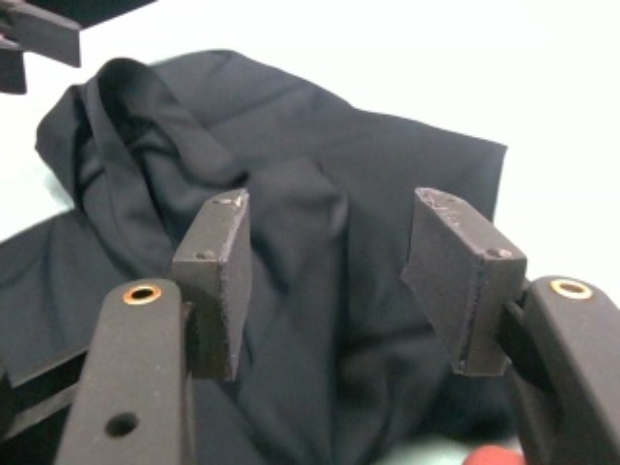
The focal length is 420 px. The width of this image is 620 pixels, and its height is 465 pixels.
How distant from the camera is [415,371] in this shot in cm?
16.3

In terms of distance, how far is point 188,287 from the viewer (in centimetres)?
7.6

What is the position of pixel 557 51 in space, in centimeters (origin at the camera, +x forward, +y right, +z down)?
(32.2, 18.8, -13.8)

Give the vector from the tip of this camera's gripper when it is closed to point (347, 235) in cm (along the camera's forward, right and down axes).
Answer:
(8.6, 1.1, -0.5)

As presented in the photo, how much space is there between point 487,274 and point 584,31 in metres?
0.36

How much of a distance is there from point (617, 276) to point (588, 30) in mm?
250

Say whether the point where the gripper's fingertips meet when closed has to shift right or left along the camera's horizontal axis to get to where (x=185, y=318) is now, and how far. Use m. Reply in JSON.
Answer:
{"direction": "left", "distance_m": 0.027}

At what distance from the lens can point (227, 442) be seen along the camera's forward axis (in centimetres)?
15.9

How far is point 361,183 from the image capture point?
0.723 ft

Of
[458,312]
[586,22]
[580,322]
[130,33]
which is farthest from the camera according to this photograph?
[130,33]

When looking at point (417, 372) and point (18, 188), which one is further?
point (18, 188)

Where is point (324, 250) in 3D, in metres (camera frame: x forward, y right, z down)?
(0.191, 0.006, 0.008)

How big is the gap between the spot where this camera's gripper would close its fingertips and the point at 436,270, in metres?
0.03

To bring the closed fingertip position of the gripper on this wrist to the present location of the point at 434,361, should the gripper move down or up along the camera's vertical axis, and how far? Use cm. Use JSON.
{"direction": "down", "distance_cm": 4.3}

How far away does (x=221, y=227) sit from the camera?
0.09 m

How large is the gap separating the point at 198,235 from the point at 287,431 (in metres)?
0.11

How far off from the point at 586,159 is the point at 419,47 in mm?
175

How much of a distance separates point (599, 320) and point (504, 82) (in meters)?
0.28

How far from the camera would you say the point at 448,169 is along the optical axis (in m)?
0.21

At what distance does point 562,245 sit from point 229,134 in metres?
0.19

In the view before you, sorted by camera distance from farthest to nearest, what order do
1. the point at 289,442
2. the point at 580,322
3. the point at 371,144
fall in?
the point at 371,144 → the point at 289,442 → the point at 580,322

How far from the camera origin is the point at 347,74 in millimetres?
338

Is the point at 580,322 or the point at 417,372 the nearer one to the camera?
the point at 580,322

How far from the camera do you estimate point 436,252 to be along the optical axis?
9.4 cm

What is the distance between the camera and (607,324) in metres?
0.06

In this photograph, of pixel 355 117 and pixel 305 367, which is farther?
pixel 355 117

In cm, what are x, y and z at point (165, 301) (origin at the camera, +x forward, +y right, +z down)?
(6.9, -2.4, 1.1)
